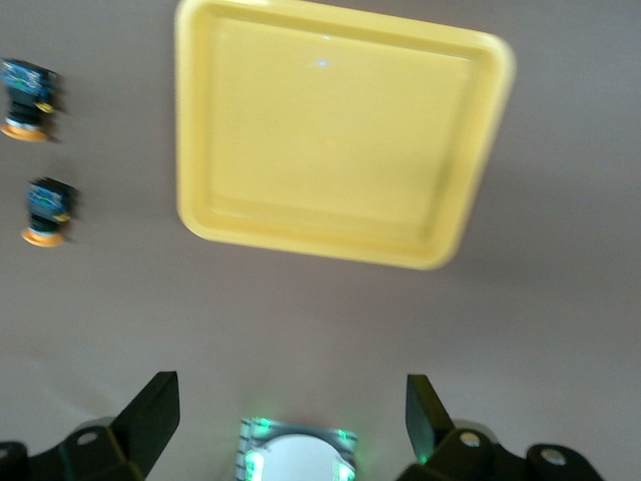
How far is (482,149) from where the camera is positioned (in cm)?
41.5

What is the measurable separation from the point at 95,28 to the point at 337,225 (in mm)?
335

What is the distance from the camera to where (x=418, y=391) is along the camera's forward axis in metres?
0.132

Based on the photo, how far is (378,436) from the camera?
0.652 metres

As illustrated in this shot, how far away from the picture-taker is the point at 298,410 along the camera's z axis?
0.628 meters

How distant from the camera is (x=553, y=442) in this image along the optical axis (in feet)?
2.136

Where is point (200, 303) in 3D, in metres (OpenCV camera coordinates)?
(-0.171, 0.085, 0.541)

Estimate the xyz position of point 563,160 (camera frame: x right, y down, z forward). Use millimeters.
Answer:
(279, -94, 446)

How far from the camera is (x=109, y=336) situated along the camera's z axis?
56.9 centimetres

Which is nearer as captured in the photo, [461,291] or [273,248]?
[273,248]

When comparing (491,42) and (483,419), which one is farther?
(483,419)

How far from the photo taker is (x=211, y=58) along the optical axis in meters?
0.406

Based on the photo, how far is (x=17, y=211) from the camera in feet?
1.593

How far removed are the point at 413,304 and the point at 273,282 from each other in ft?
0.634

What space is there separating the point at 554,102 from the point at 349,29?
23.7 centimetres

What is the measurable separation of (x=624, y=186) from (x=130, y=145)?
58.6 cm

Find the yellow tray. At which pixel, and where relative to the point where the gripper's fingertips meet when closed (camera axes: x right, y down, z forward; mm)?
[195, 129], offset (-128, -182, 257)

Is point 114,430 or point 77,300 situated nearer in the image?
point 114,430
